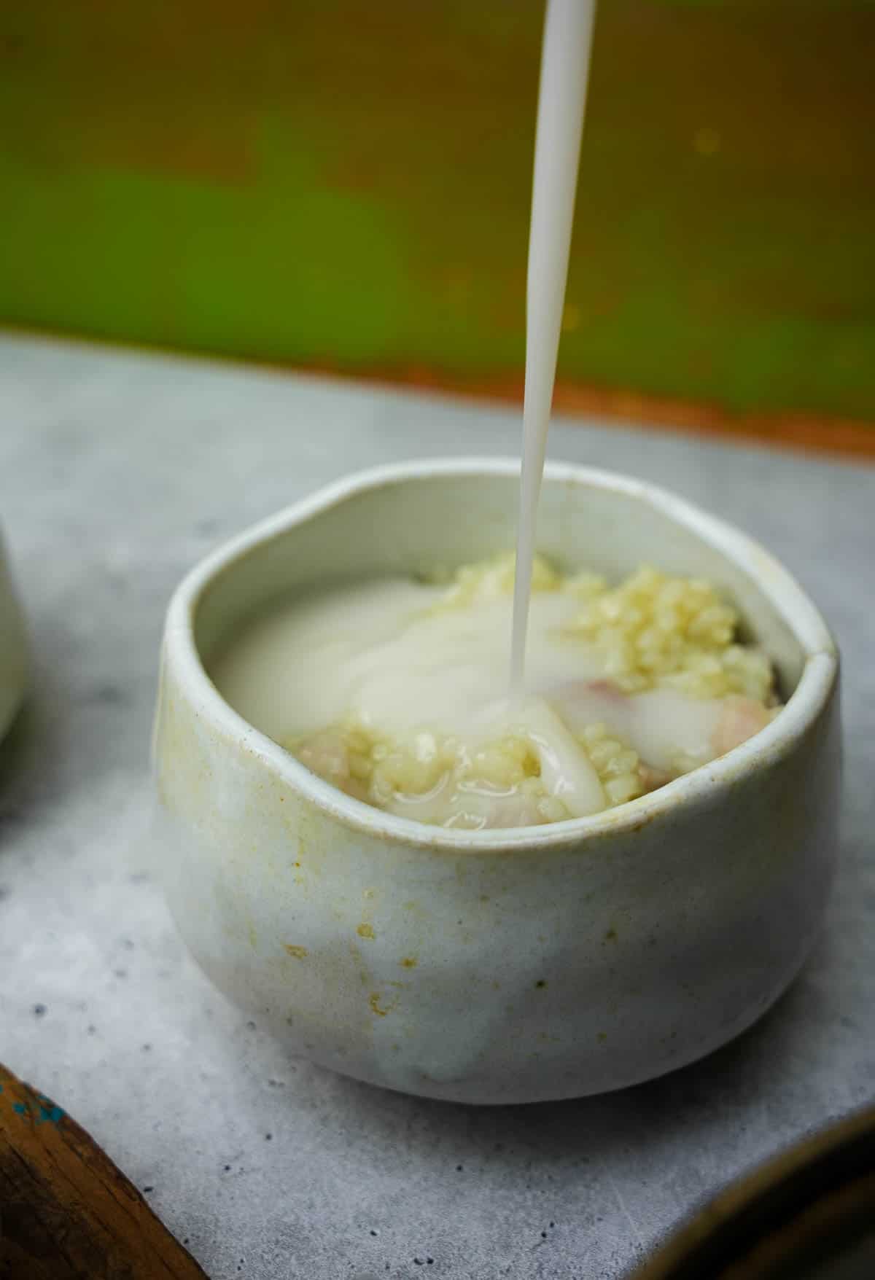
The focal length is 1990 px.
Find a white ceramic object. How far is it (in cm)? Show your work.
Pixel: (502, 900)
Opposite edges: (154, 756), (830, 880)
Size in the image = sqrt((830 - 154)^2 + (880 - 756)^2) = 687 px
True size: about 12.0 cm
Depth = focal length * true size / size in the image = 1990 * 12.0 / 687 = 34.8 cm
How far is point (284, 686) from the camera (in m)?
0.402
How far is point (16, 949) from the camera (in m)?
0.412
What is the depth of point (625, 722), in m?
0.381
